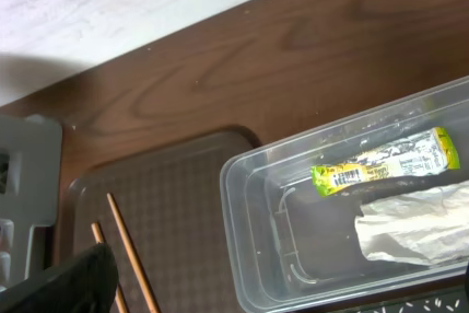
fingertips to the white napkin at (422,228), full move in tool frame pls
12.1 centimeters right, 12.9 centimeters down and 18.9 centimeters forward
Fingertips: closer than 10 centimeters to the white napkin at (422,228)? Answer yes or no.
no
